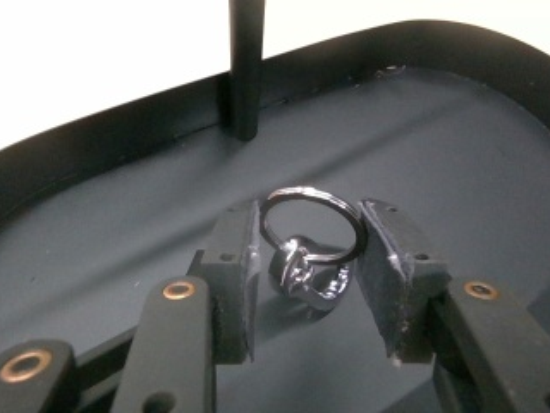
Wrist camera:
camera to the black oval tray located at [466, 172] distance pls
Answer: ~0.177 meters
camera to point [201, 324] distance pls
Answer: ~0.061 meters
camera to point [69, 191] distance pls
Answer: ~0.151 meters
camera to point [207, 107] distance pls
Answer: ~0.161 meters
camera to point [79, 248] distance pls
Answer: ~0.142 meters
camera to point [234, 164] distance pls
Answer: ~0.165 meters
